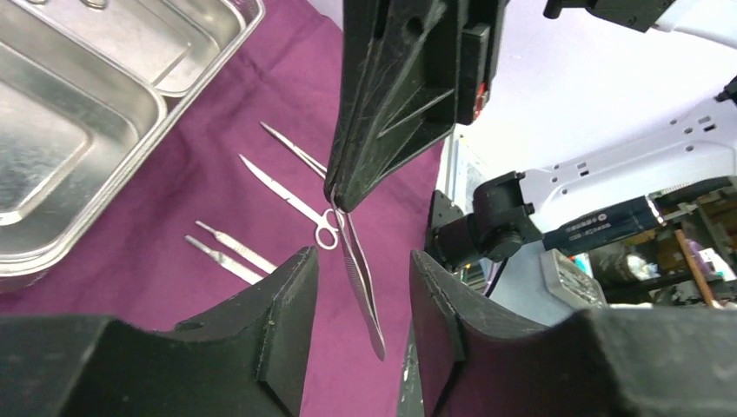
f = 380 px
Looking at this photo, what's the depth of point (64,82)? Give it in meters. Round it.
0.28m
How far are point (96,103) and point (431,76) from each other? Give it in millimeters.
270mm
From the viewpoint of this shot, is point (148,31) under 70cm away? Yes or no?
yes
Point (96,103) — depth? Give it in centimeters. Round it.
29cm
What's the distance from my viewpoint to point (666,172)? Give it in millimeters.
354mm
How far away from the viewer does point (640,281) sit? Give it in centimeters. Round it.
274cm
